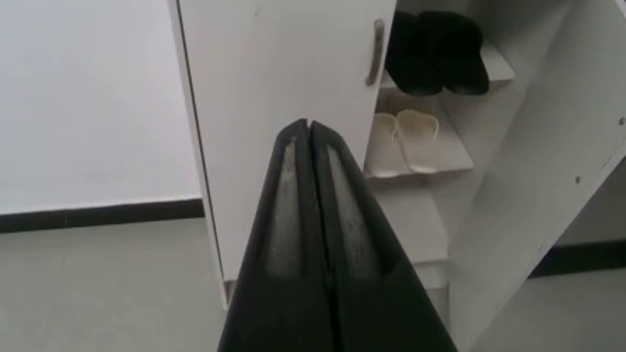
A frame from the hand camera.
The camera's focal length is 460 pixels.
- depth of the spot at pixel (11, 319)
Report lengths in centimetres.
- I'd estimate 99 centimetres.
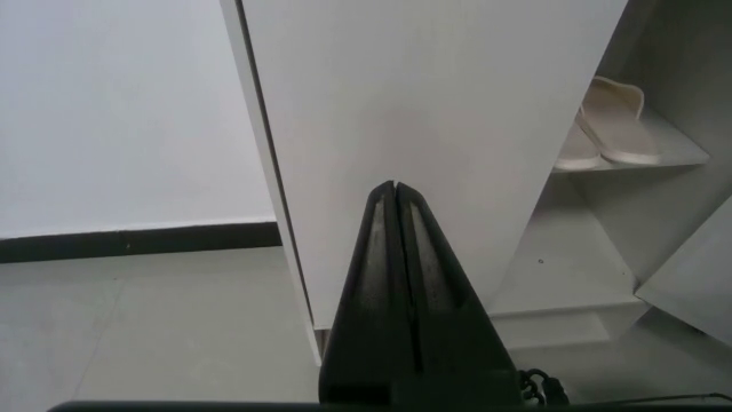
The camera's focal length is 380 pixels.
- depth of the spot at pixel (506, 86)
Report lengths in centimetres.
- I'd estimate 27 centimetres.
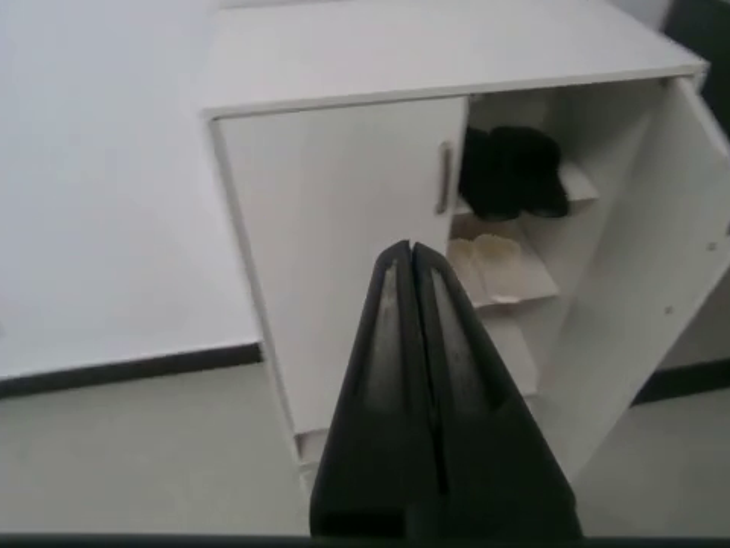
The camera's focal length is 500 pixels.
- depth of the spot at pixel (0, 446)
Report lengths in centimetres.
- I'd estimate 104 centimetres.
